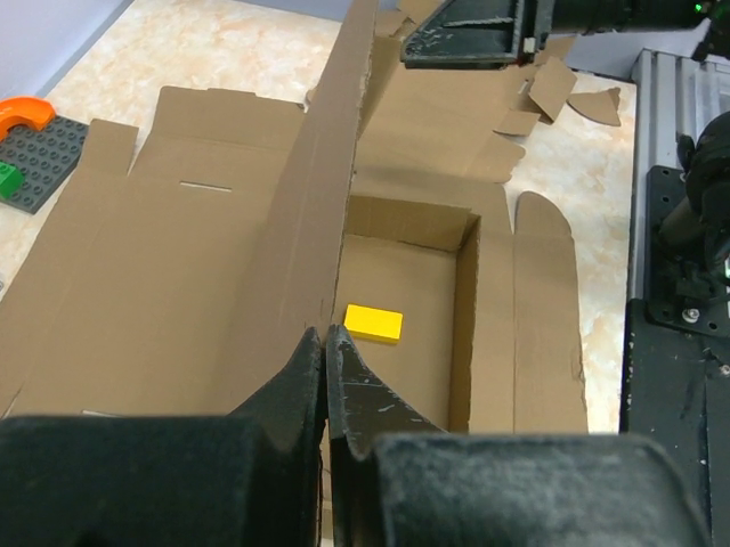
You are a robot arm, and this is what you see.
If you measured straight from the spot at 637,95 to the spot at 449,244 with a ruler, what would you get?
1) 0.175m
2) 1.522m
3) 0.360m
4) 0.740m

3

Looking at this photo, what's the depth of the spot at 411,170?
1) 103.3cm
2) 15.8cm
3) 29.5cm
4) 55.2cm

4

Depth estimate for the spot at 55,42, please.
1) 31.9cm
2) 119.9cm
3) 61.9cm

3

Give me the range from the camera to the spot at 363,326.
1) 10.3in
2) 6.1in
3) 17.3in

3

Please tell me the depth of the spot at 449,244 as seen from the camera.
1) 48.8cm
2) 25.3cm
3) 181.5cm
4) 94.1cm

1

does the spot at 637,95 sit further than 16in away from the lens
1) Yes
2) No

1

